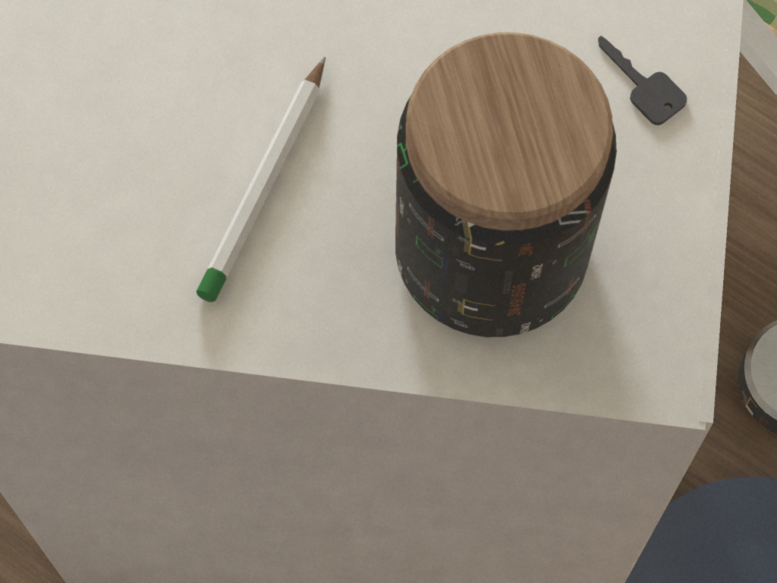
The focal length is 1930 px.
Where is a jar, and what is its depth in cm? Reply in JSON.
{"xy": [501, 182], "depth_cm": 74.1}
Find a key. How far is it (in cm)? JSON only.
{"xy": [648, 88], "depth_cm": 90.1}
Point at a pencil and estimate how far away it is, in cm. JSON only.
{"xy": [260, 186], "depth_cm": 87.6}
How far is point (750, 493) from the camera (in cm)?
137.5
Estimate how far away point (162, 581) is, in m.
1.31
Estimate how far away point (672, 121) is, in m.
0.90
